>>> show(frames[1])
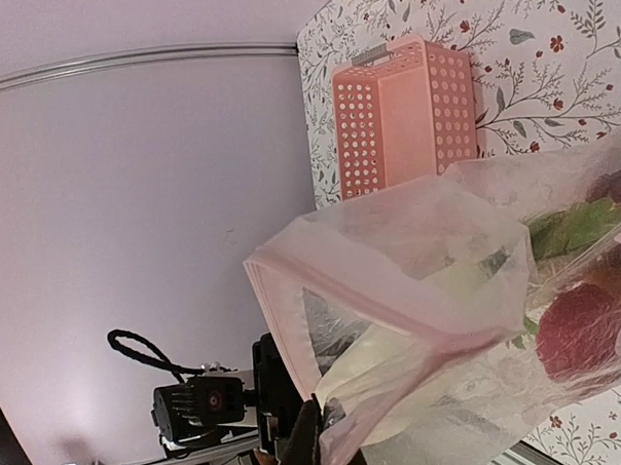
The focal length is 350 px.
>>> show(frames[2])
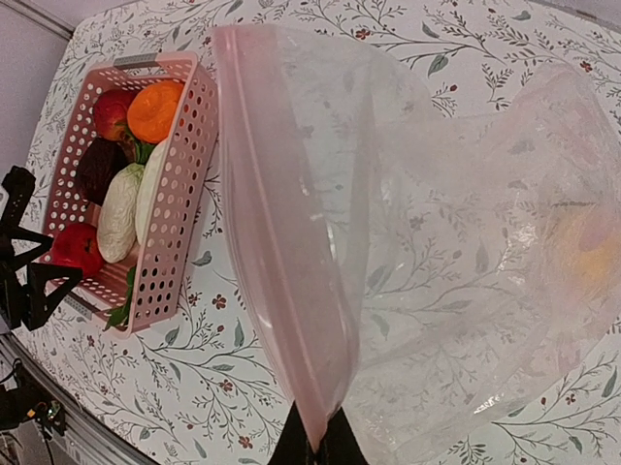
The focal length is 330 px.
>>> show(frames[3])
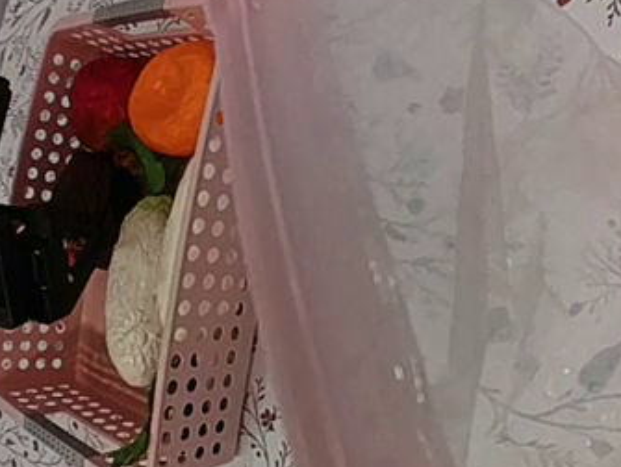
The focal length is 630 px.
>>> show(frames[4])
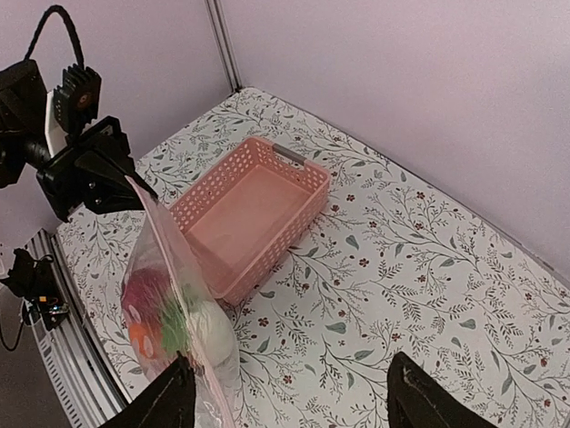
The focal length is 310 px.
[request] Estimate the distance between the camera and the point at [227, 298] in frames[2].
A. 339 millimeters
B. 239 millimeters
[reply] A
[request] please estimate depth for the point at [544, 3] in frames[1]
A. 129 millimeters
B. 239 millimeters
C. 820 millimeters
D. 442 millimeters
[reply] B
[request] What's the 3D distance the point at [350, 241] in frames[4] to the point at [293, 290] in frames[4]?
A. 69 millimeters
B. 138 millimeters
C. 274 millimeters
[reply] B
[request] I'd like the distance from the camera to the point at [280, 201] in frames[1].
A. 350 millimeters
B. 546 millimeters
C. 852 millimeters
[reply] C
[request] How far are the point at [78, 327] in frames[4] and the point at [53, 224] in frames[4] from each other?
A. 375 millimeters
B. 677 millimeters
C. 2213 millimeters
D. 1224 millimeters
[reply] A
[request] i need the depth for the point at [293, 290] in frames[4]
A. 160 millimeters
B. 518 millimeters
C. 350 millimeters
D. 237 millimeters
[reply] B
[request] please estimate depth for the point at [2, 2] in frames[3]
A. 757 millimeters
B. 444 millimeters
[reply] A
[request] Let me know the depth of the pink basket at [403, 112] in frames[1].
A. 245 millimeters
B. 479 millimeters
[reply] B
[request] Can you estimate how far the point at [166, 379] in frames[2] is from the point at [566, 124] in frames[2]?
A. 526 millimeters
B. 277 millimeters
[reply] A
